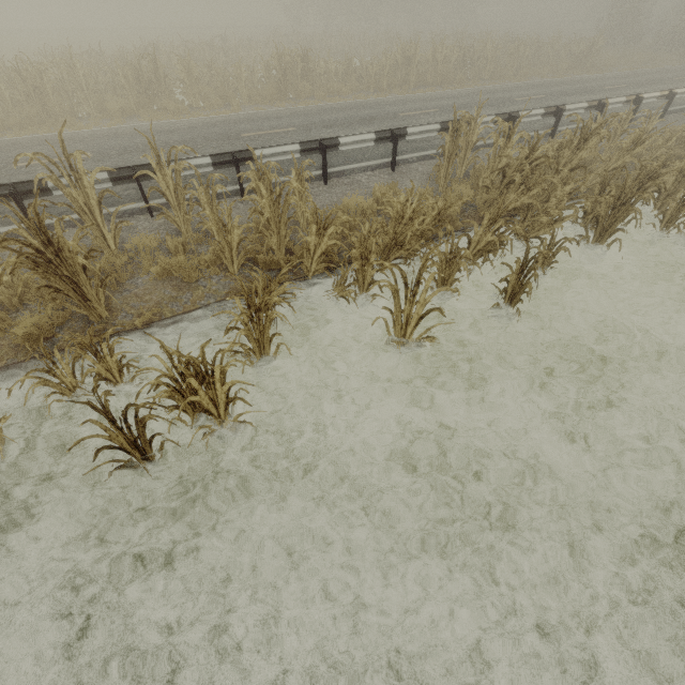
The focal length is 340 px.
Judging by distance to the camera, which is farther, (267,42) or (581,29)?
(581,29)

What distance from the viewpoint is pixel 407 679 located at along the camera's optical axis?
2.85 metres

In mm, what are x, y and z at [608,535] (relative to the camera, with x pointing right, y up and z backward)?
(2832, -2057, -3646)

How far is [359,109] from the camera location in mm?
13148

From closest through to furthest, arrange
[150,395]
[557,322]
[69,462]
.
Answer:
[69,462], [150,395], [557,322]

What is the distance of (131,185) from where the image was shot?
7867mm

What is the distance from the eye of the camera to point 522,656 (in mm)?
2967

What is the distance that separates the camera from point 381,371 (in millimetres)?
5254

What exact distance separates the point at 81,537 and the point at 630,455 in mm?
6362

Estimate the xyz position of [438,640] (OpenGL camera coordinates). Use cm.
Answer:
(85, -263, -303)

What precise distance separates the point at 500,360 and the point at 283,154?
6.46 meters

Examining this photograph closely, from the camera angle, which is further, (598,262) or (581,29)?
(581,29)

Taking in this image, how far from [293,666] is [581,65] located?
32163 millimetres

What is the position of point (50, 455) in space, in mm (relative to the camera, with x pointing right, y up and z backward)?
(-3516, -1361, -4129)

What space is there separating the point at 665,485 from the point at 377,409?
347cm

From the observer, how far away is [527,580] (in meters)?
3.36

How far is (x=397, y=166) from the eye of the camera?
931 cm

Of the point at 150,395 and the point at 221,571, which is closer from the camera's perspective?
the point at 221,571

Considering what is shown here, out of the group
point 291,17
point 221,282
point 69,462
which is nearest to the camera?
point 69,462

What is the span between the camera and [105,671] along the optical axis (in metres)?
2.83
